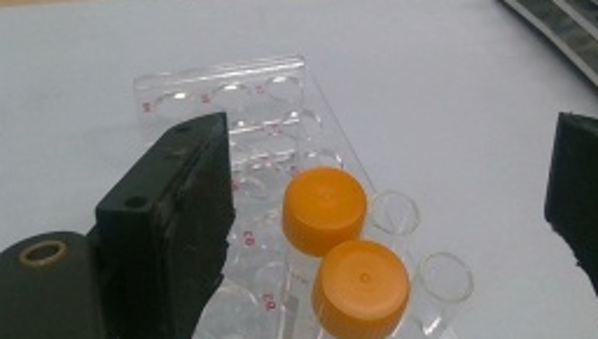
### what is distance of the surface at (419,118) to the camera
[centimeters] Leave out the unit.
32.2

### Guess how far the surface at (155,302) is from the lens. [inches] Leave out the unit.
2.9

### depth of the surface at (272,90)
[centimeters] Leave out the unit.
22.6

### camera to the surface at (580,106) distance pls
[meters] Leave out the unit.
0.341

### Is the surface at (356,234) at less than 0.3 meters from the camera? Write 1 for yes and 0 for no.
1

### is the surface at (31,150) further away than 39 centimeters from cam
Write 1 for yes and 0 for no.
0

